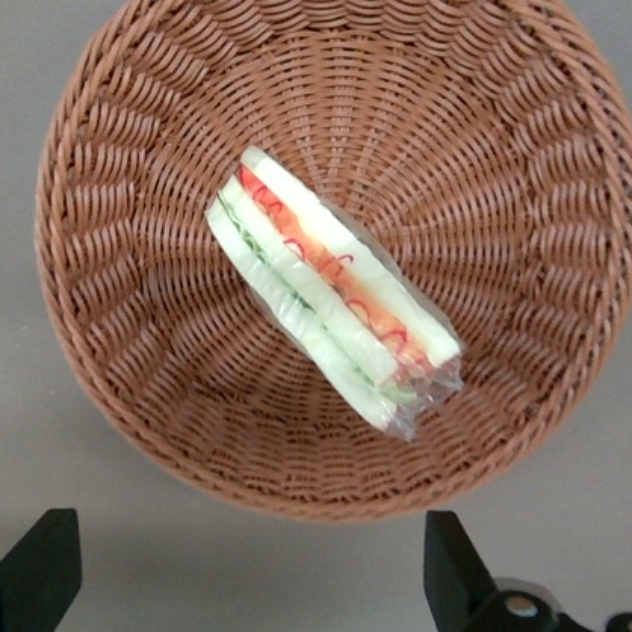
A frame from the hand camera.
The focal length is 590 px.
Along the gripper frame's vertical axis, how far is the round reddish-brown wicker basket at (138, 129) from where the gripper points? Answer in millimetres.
Up 131 millimetres.
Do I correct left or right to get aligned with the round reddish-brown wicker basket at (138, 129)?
Left.
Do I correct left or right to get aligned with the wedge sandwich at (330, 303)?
Right.
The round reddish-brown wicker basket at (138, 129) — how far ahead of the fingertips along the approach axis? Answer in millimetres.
159 millimetres.
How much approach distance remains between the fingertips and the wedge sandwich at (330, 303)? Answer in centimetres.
8.8 centimetres.
